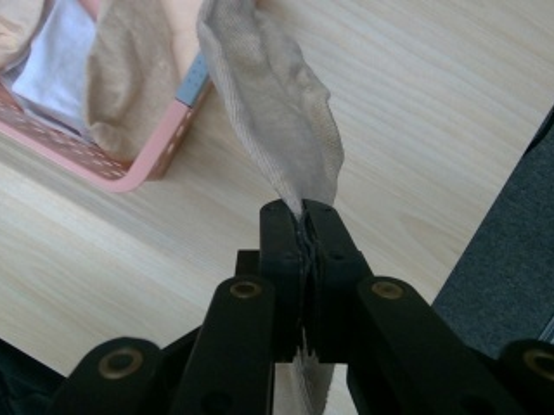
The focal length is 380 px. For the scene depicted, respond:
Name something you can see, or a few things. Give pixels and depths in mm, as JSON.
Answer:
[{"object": "pink basket", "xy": [148, 170], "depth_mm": 214}, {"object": "beige sock", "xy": [272, 95], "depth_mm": 150}]

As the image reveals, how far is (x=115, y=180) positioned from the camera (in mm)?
215

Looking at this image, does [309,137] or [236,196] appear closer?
[309,137]

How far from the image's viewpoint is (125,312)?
30.0cm

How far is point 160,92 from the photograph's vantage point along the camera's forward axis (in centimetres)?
27.5

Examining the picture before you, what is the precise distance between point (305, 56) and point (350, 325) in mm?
257

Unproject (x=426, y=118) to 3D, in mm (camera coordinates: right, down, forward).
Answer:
(117, -70, 298)

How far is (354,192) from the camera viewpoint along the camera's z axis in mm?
299

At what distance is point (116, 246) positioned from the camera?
0.977 ft

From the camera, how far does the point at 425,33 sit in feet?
0.973

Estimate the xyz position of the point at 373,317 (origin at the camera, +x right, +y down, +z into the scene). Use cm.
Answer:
(1.7, 1.9, 6.7)

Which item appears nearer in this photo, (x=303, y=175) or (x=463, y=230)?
(x=303, y=175)

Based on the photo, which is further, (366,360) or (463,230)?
(463,230)

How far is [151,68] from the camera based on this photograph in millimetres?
269

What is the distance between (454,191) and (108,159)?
26.5 centimetres

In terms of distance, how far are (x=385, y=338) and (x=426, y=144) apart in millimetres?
267

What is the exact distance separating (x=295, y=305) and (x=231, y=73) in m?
0.095

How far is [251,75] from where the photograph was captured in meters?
0.148
